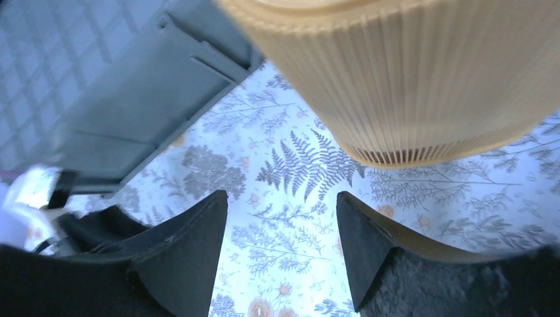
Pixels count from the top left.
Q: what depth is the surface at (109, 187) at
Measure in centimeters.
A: around 51.3 centimeters
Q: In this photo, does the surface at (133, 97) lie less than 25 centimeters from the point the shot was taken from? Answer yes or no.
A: no
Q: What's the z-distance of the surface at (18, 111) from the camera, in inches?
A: around 16.1 inches
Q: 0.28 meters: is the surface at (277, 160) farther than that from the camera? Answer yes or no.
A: yes
